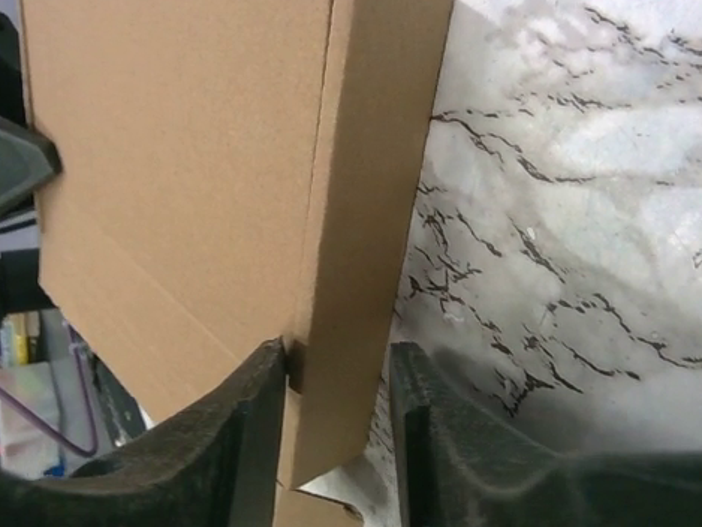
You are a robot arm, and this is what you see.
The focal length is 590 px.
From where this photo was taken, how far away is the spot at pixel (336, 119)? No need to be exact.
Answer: 5 in
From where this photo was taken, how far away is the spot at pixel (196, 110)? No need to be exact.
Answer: 6 in
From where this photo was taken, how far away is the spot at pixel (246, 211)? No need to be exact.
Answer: 6 in
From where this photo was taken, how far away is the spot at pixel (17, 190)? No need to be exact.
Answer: 10 in
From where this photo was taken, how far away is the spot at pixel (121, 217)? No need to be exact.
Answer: 9 in
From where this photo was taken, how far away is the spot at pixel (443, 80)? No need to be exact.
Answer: 5 in
